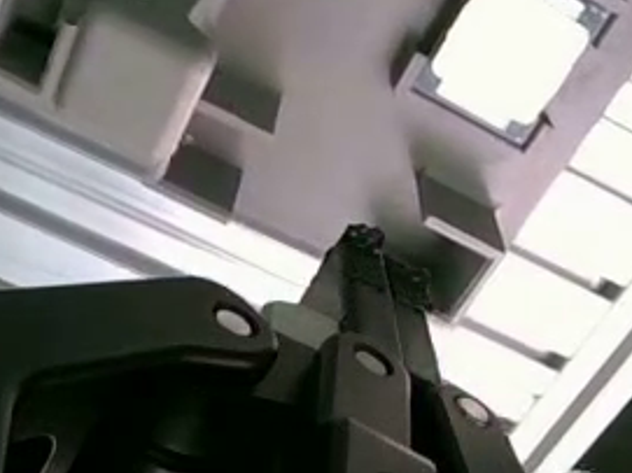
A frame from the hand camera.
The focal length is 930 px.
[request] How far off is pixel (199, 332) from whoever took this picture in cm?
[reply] about 11 centimeters
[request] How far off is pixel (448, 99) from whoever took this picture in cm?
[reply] about 34 centimeters
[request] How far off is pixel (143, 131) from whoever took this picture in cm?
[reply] about 21 centimeters
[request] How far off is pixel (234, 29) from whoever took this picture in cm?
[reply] about 34 centimeters
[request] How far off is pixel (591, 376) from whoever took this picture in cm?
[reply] about 41 centimeters
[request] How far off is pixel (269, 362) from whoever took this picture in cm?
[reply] about 11 centimeters
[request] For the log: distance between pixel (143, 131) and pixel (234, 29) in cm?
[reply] about 14 centimeters
